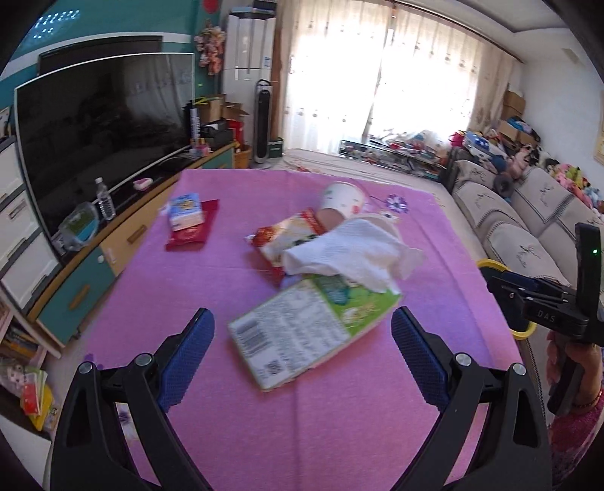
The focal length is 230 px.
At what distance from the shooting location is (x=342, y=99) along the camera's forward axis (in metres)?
2.300

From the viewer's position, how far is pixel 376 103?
7.391 ft

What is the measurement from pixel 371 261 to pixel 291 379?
0.133 m

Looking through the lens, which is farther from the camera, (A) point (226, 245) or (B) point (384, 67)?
(B) point (384, 67)

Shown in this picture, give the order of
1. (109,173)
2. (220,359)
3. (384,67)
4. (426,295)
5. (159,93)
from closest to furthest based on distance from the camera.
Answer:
(220,359)
(426,295)
(109,173)
(159,93)
(384,67)

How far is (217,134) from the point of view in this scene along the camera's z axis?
170.3 centimetres

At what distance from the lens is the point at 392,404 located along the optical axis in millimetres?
182

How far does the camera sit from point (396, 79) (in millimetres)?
1977

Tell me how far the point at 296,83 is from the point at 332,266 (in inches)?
112.58

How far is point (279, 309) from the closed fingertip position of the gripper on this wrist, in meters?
0.091

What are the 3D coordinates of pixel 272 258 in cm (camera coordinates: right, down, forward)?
(-3.4, 1.1, 28.9)

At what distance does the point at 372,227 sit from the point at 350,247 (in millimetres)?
41

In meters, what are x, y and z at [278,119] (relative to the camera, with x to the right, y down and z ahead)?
(-0.256, -1.539, 2.438)

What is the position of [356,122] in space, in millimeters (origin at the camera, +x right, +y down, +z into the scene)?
(688, -1525, 2454)

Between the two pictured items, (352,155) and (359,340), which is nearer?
(359,340)

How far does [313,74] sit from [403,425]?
299.0cm

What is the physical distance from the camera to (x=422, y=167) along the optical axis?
2.253 metres

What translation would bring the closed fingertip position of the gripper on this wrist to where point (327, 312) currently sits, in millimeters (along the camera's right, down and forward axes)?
(26, 24, 81)

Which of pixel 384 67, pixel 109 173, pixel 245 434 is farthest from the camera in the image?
pixel 384 67

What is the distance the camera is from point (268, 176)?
475mm

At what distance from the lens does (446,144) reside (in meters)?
2.221

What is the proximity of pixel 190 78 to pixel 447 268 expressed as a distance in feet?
6.912

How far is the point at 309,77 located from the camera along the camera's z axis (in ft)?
7.209

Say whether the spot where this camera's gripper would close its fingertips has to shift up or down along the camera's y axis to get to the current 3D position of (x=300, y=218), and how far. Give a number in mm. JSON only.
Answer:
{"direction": "up", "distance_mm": 75}

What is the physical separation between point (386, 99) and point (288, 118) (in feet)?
4.023

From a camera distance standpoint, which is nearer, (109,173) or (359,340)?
(359,340)

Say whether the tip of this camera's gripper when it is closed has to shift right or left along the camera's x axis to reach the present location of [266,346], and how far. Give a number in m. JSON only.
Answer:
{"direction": "left", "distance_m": 0.030}
